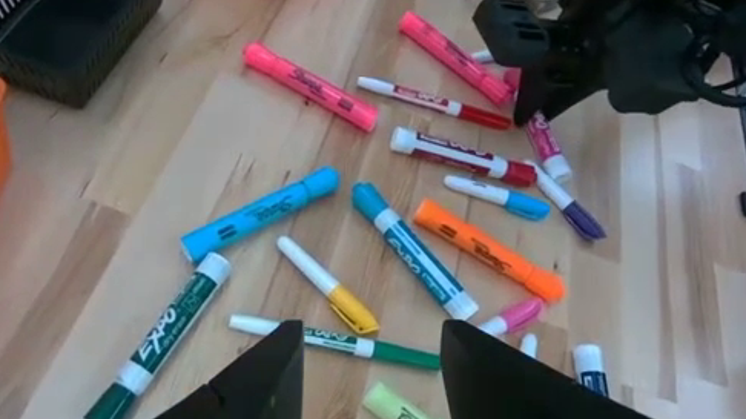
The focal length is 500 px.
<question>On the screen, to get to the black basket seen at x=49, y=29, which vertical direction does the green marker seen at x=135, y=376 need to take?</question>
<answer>up</answer>
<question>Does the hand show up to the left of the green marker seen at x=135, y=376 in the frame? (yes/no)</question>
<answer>No</answer>
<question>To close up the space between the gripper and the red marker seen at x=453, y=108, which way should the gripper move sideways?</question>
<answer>right</answer>
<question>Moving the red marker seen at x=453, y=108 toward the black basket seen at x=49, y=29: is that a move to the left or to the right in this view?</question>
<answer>left</answer>
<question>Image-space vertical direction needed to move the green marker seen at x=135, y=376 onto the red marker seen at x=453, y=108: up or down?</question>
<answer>up</answer>
